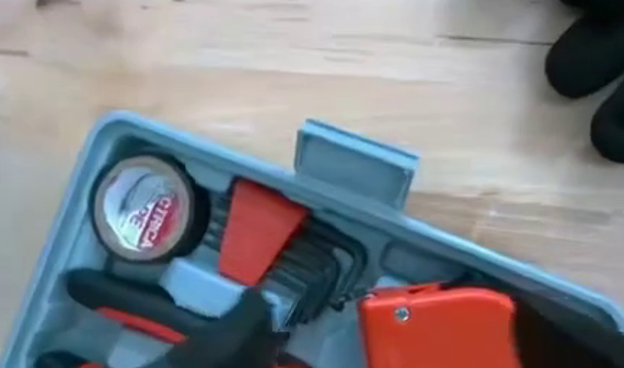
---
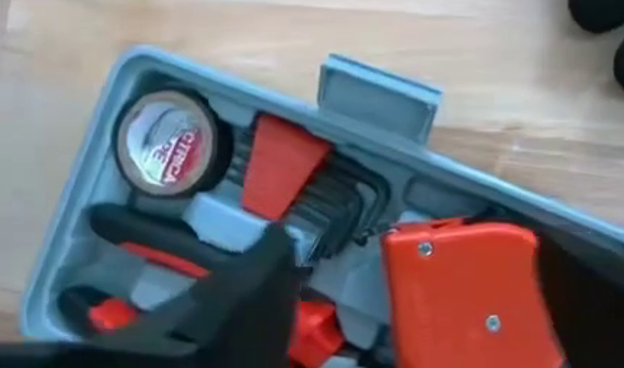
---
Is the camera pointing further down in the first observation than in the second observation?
no
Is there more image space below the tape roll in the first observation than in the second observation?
no
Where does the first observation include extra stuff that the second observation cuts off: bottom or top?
top
